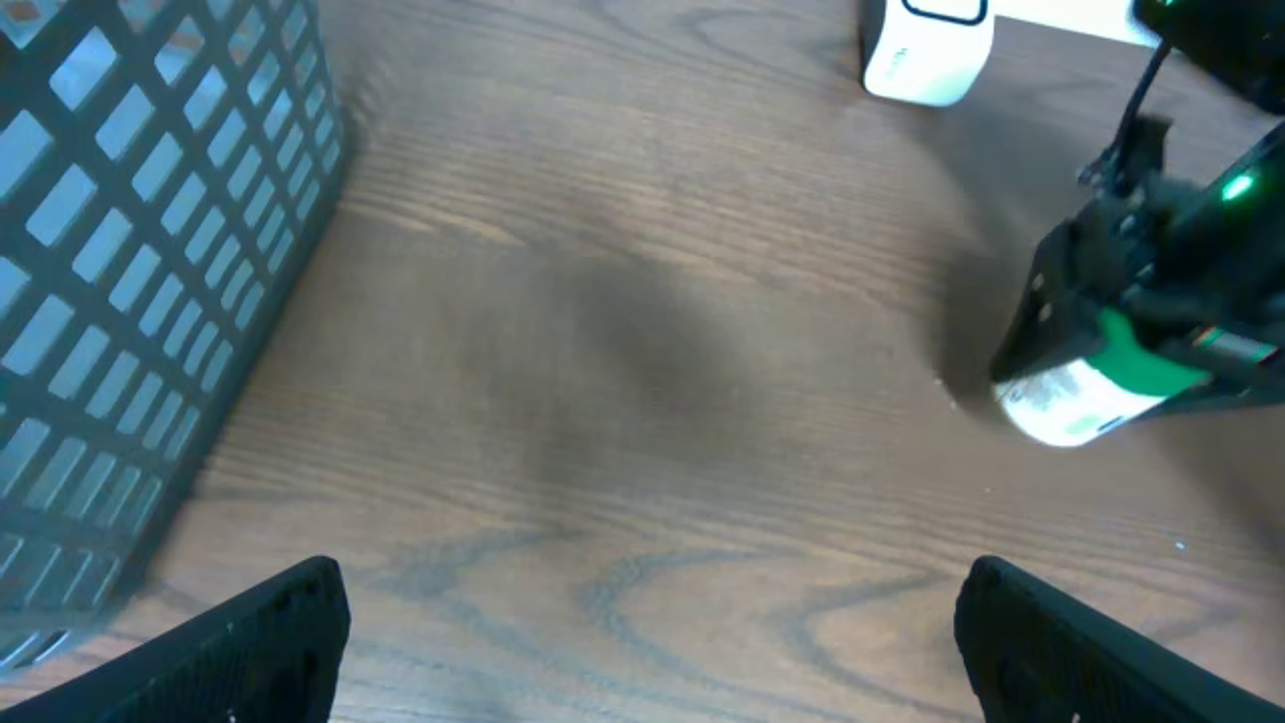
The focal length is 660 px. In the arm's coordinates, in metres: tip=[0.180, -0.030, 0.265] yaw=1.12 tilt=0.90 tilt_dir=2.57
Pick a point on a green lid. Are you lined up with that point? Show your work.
Green lid: at (1139, 370)
Spot straight below the gripper: (563, 646)
Offset right in the image ~ 0.243 m
Offset up in the image ~ 0.111 m
Image right, in the arm's axes = (cos(yaw), sin(yaw)) = (cos(1.12), sin(1.12)) = (0.436, 0.900)
Image up, in the arm's axes = (-sin(yaw), cos(yaw)) = (-0.900, 0.436)
Move = offset right * image right + offset up * image up = 0.243 * (0.436, 0.900) + 0.111 * (-0.900, 0.436) = (0.006, 0.267) m
Target = tip + move = (0.180, -0.030) + (0.006, 0.267) = (0.186, 0.237) m
Distance to move = sqrt(0.006**2 + 0.267**2) = 0.267 m
Lined up (within 0.02 m)? 0.267 >= 0.02, so no
